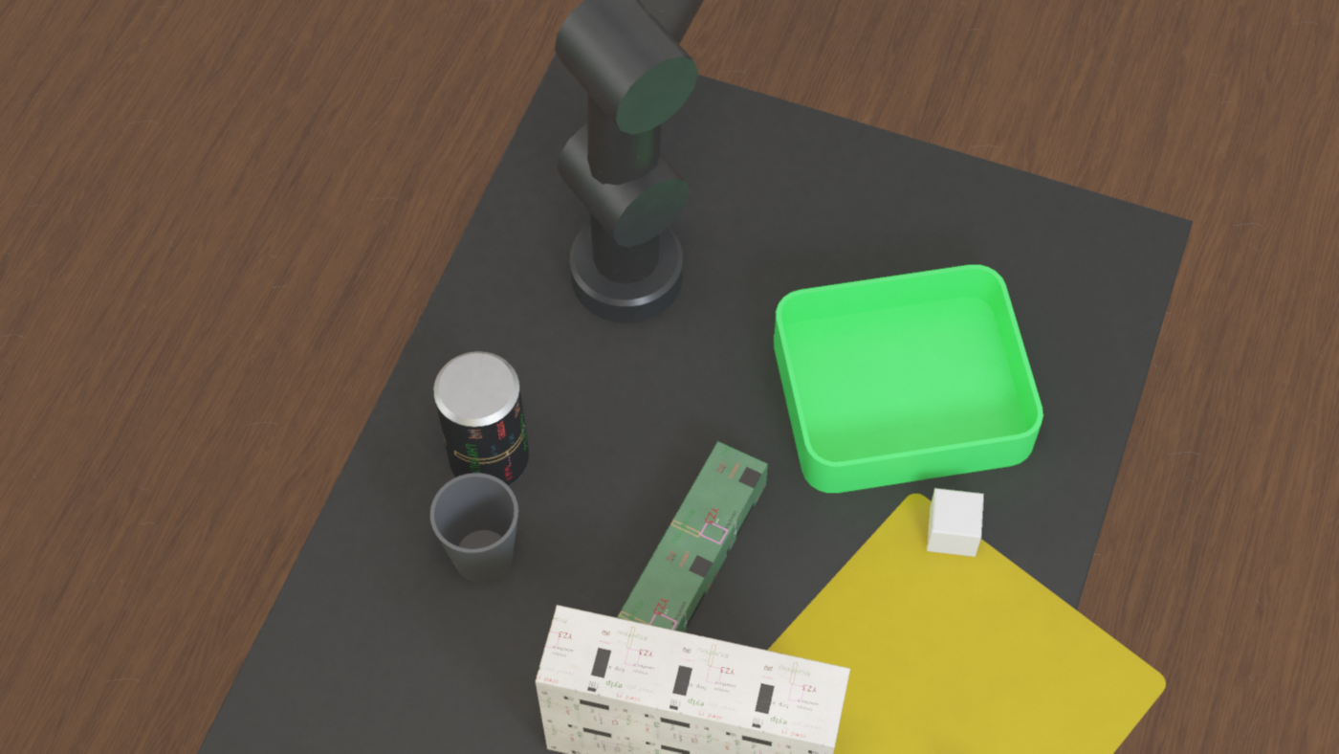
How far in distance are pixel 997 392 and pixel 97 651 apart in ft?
3.892

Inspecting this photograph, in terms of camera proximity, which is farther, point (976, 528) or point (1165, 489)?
point (1165, 489)

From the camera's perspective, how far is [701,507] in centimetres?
157.4

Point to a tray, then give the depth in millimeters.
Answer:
(906, 378), 1672 millimeters

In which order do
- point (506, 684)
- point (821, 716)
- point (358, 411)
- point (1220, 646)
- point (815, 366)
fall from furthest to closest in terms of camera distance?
1. point (358, 411)
2. point (1220, 646)
3. point (815, 366)
4. point (506, 684)
5. point (821, 716)

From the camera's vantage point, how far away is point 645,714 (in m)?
1.398

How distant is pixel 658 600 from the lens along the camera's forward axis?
1.535 meters

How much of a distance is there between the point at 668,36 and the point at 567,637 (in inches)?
17.37

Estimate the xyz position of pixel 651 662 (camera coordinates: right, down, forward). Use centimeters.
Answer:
(-1.2, 20.0, 139.7)

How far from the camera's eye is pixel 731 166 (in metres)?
1.784

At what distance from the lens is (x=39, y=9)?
2.791m

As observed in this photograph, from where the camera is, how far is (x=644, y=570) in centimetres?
154.8

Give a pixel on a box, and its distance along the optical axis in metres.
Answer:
(679,693), 1.385 metres

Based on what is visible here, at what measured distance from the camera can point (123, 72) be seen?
273.5cm

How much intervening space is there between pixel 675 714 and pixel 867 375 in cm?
40.8

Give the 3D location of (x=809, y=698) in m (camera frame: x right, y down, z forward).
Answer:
(0.097, 0.224, 1.383)

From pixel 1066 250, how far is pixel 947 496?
11.39 inches

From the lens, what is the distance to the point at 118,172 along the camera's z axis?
2653 mm
